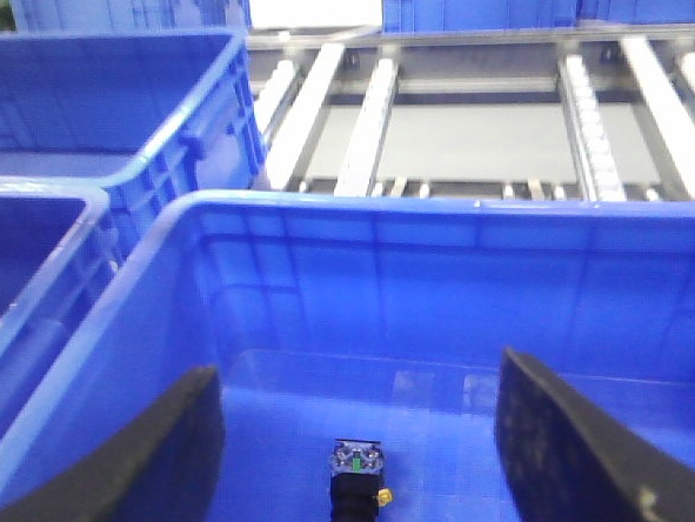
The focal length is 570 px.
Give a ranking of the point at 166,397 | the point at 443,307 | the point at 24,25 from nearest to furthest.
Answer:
the point at 166,397
the point at 443,307
the point at 24,25

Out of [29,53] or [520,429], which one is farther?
[29,53]

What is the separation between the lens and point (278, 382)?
47.1 cm

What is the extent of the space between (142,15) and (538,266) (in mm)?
1289

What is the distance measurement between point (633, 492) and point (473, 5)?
1261 millimetres

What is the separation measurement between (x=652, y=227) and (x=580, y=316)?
85 mm

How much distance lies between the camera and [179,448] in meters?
0.09

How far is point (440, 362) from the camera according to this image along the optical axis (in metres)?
0.46

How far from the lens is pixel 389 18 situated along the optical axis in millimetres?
1224

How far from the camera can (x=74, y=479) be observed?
0.08 metres

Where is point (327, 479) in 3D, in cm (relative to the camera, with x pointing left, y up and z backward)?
(1.4, -15.2, -40.8)

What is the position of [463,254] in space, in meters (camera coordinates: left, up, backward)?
(-0.078, 0.004, -0.387)

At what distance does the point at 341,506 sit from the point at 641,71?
28.35 inches

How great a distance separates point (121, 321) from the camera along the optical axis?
33.4 cm

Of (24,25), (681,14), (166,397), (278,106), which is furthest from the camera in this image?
(24,25)

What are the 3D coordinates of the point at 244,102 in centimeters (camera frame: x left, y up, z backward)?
(11.6, 17.8, -64.5)

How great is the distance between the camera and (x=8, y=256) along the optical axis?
481mm

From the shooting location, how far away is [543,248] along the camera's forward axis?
0.37 meters

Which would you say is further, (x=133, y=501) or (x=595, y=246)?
(x=595, y=246)

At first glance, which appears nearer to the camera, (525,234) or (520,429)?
(520,429)

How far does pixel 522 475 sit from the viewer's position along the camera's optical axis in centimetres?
10.4

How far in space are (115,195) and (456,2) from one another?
98.2cm

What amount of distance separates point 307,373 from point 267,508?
0.11 meters
